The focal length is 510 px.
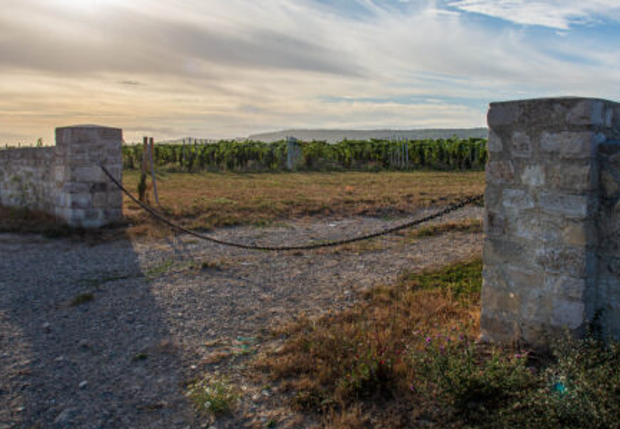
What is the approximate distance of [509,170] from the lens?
3946mm

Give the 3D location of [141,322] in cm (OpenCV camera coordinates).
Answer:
(-166, 106, 519)

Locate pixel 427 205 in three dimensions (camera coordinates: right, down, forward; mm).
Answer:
(2855, -232, 12423)

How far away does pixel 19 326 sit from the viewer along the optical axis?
17.0ft

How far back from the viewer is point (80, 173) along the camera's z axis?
31.1ft

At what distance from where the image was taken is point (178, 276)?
267 inches

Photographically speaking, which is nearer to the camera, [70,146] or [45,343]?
[45,343]

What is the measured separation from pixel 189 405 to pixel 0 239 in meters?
7.31

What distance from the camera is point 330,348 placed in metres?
4.12

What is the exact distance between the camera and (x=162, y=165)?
97.0ft

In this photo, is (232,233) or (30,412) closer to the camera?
(30,412)

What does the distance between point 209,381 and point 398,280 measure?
297cm

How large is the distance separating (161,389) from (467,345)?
2.27 meters

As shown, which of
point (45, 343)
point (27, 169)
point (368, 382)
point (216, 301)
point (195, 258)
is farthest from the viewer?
point (27, 169)

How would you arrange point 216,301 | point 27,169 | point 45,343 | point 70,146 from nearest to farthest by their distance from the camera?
point 45,343 < point 216,301 < point 70,146 < point 27,169

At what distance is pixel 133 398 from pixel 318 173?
2068 centimetres

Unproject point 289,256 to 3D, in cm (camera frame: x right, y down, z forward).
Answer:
(-29, 62, 775)

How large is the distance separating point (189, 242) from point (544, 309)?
20.8 feet

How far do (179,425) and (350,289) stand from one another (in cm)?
300

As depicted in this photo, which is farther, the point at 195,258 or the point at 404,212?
the point at 404,212

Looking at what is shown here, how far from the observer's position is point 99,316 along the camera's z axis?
5.41m

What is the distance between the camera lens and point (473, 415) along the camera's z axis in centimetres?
315

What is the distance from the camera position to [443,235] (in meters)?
9.10
